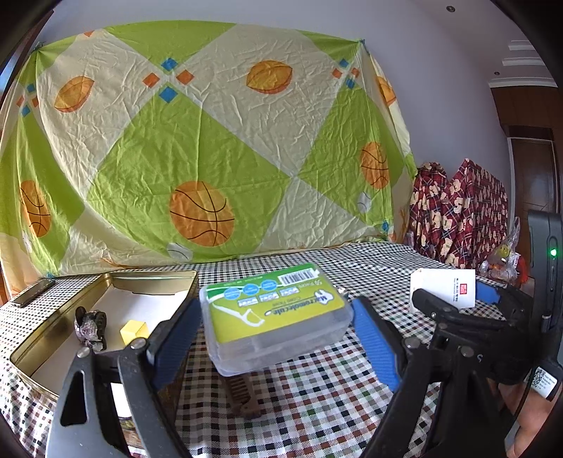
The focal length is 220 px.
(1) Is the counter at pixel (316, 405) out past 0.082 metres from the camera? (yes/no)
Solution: Yes
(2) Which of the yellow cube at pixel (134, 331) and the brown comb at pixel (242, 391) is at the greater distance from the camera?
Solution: The yellow cube is farther.
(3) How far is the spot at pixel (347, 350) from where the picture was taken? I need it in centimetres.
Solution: 21.7 centimetres from the camera.
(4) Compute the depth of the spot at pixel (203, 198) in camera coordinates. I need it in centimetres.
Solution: The depth is 47.9 centimetres.
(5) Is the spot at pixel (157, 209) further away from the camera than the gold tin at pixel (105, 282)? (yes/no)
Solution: Yes
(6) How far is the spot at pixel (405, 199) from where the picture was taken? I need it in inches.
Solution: The camera is 29.3 inches from the spot at pixel (405, 199).
